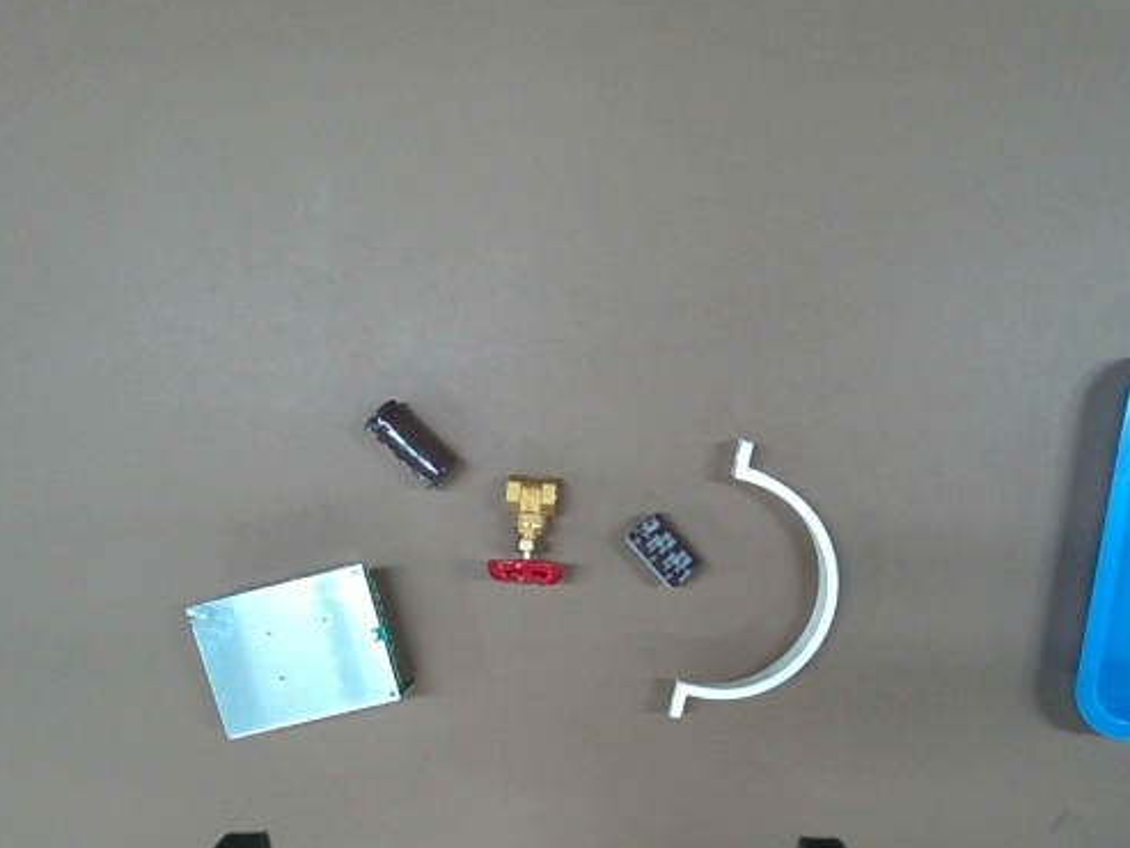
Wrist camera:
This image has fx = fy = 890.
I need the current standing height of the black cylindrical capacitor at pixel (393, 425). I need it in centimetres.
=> Approximately 2.6 cm.
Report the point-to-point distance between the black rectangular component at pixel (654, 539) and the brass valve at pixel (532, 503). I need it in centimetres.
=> Approximately 8.6 cm.
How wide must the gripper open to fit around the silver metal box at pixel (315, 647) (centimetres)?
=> Approximately 13.2 cm.
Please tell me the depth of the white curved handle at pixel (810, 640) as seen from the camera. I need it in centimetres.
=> Approximately 60.9 cm.
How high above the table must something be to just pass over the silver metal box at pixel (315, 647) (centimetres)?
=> Approximately 3.9 cm.
